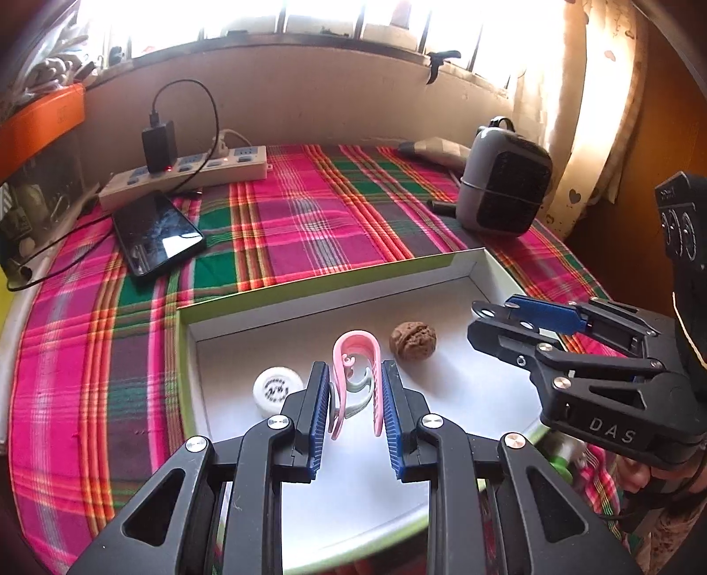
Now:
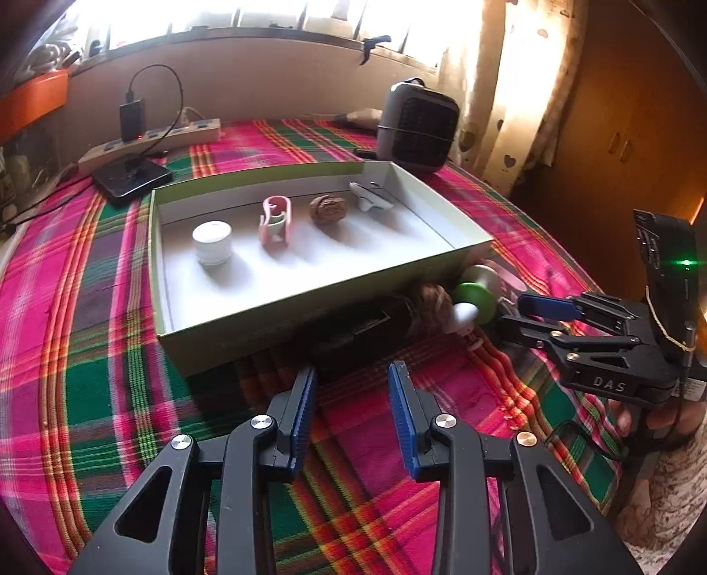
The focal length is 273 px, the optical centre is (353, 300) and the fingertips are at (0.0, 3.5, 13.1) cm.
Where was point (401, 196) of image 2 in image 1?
[491, 294]
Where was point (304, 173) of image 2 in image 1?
[383, 275]
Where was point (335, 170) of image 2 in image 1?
[421, 268]
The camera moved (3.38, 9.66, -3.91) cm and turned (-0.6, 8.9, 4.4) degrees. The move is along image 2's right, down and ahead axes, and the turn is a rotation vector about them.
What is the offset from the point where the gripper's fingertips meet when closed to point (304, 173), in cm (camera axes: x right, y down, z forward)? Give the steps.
Match in image 1: (383, 275)
Lens distortion: too large to triangulate
Estimated depth ≈ 22.8 cm
Right of the camera ≈ -4.5 cm
Down from the camera ≈ -11.7 cm
From the fingertips = (right, down, depth) - fingertips = (-4.5, -11.7, 22.8) - (0.0, 3.5, 13.1) = (-4.5, -15.2, 9.7) cm
If I closed now, would that point be between the fingertips? no
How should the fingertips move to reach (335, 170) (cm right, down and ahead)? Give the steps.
Match in image 1: (421, 268)
Lens distortion: too large to triangulate
Estimated depth ≈ 24.4 cm
Right of the camera ≈ -1.8 cm
Down from the camera ≈ -12.6 cm
From the fingertips = (right, down, depth) - fingertips = (-1.8, -12.6, 24.4) - (0.0, 3.5, 13.1) = (-1.8, -16.1, 11.3) cm
If I closed now, would that point be between the fingertips? no
